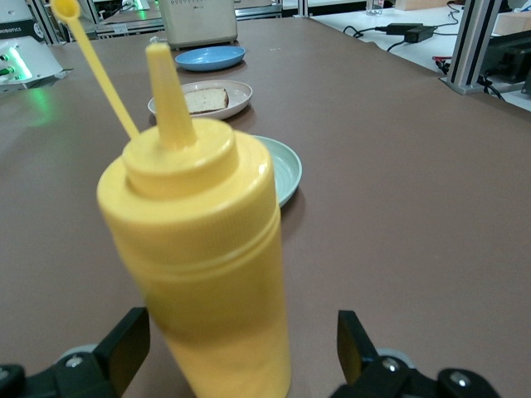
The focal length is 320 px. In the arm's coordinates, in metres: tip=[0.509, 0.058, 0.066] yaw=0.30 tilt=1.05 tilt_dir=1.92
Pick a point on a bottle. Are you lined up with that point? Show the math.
Bottle: at (187, 198)
Spot straight below the gripper: (246, 317)
Error right in the image ≈ -0.004 m
Error up in the image ≈ -0.021 m, after correcting for the viewing angle (in raw pixels, the point is above the landing spot)
Image right, in the arm's axes = (cos(yaw), sin(yaw)) = (cos(0.30), sin(0.30)) = (0.955, 0.296)
Image up, in the arm's axes = (-sin(yaw), cos(yaw)) = (-0.296, 0.955)
Move = error right · image right + error up · image up = -0.004 · (0.955, 0.296) + (-0.021) · (-0.296, 0.955) = (0.002, -0.021) m
Goal = tip + move = (0.509, 0.058) + (0.002, -0.021) = (0.511, 0.037) m
Length of the move = √(0.002² + (-0.021)²) = 0.021 m
Lined up (within 0.02 m)? 0.021 ≥ 0.02, so no
